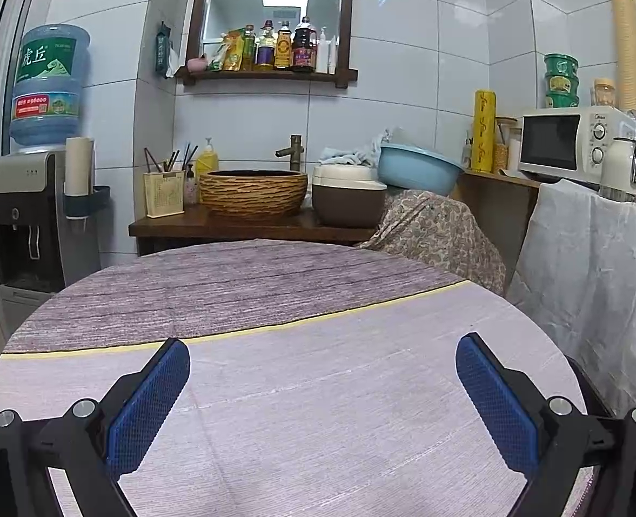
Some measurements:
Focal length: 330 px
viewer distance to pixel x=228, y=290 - 522 mm
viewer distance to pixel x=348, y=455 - 237 mm
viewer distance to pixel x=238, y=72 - 1148 mm
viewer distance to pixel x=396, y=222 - 1009 mm
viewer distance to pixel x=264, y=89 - 1269 mm
